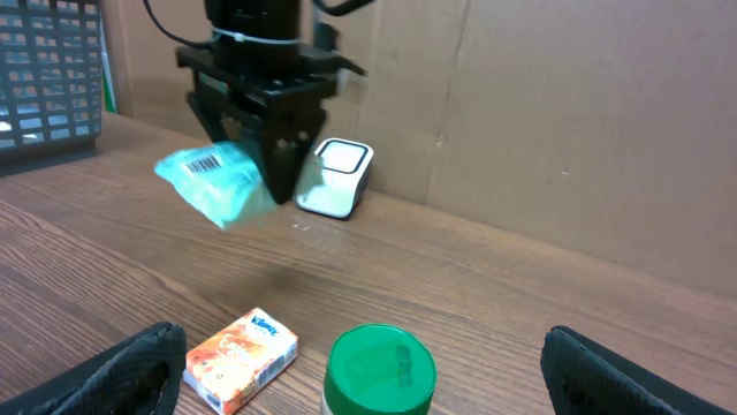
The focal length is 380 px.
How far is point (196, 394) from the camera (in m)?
0.275
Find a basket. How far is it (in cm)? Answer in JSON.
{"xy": [50, 28], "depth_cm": 52.7}
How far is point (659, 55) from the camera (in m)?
0.458
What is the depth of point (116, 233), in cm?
45.1
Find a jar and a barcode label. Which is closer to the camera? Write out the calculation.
Jar: pixel (380, 375), depth: about 21.4 cm
Barcode label: pixel (203, 165), depth: about 23.7 cm
Compare the depths: 21.4 < 23.7
Answer: jar
